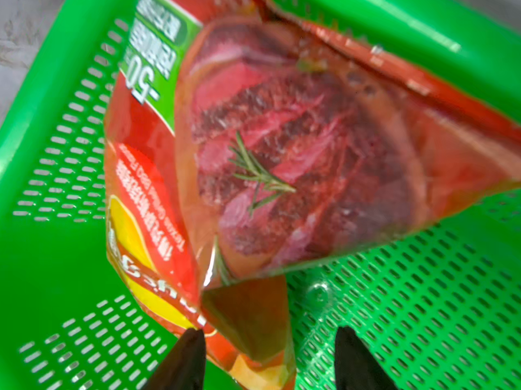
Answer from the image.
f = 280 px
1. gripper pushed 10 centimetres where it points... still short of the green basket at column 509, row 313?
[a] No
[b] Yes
[a]
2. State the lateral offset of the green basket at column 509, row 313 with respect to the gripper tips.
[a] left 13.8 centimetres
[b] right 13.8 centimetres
[b]
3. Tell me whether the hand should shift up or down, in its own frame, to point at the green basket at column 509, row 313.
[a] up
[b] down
[b]
